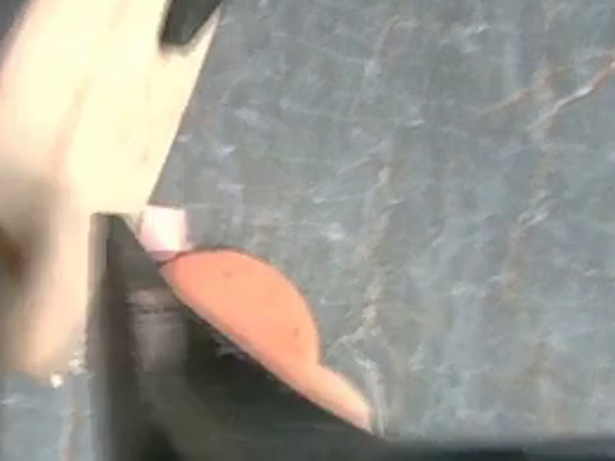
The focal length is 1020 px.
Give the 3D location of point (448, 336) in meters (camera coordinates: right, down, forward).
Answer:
(0.040, 0.031, 0.337)

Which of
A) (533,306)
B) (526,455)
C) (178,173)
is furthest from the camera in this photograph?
(533,306)

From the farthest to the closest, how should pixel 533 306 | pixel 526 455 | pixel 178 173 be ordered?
1. pixel 533 306
2. pixel 178 173
3. pixel 526 455

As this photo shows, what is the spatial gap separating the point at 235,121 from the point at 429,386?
0.10 meters

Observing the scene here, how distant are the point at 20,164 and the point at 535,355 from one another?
0.790 ft

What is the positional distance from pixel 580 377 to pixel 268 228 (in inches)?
4.37

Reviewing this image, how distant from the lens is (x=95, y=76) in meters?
0.14

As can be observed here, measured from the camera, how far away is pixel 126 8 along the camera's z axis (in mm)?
146

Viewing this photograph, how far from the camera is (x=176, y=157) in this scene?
1.004 feet

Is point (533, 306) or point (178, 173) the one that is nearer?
point (178, 173)

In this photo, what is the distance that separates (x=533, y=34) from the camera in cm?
36.0

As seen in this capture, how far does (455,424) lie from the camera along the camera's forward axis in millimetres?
335

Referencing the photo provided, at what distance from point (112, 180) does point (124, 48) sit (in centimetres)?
2.7

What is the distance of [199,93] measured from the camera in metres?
0.31

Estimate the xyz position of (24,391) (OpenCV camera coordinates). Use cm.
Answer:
(-7.8, 4.5, 28.2)

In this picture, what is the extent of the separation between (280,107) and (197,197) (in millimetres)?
39

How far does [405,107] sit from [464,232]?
43mm

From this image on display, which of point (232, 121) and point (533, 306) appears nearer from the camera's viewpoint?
point (232, 121)

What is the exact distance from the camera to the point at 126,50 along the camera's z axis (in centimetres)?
14.9

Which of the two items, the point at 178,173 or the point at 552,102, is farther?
the point at 552,102

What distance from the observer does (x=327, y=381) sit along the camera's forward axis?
0.31 meters

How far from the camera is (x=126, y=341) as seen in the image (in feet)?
0.32

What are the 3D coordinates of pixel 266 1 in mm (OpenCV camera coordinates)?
(-13, -72, 322)
